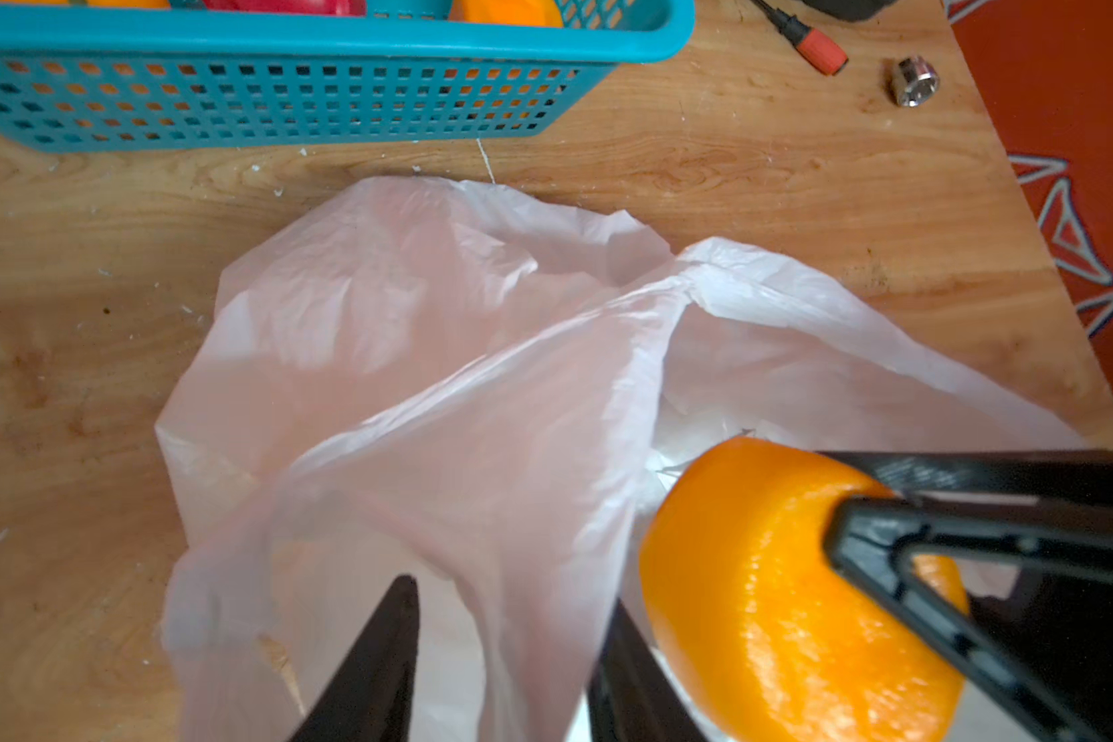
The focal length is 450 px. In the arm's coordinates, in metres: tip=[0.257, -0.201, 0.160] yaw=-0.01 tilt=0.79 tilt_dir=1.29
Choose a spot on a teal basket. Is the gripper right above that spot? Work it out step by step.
Teal basket: at (73, 78)
Spot straight below the gripper: (491, 601)
Offset right in the picture: about -0.143 m
Offset up in the picture: about 0.160 m
Picture right, in the arm's axes = (cos(yaw), sin(yaw)) = (cos(-0.01), sin(-0.01)) = (1.000, -0.010)
Picture up, in the arm's axes = (-sin(yaw), cos(yaw)) = (0.010, 1.000)
Move = offset right * picture right + offset up * picture up = -0.143 * (1.000, -0.010) + 0.160 * (0.010, 1.000) = (-0.141, 0.161) m
Target = tip + move = (0.257, -0.201) + (-0.141, 0.161) = (0.116, -0.040) m
Distance to move = sqrt((-0.141)^2 + 0.161^2) = 0.214 m
Lined up (within 0.02 m)? 0.214 >= 0.02, so no
